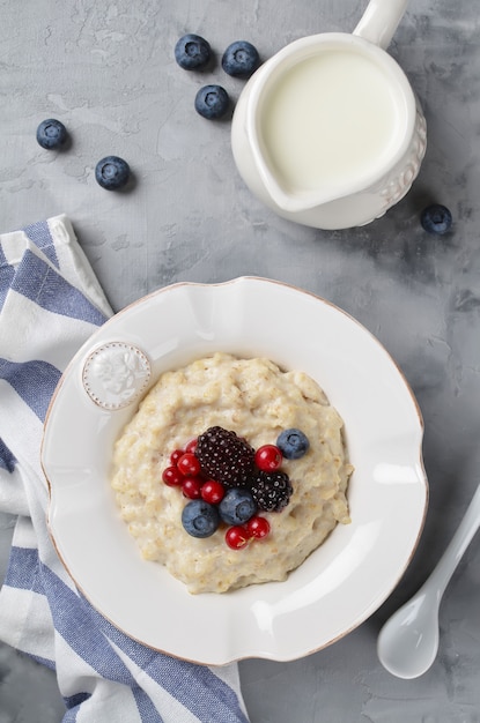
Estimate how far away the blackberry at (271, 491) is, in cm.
80.8
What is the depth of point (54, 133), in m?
0.90
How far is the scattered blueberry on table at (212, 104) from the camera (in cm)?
89.7
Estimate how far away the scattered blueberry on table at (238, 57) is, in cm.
89.6
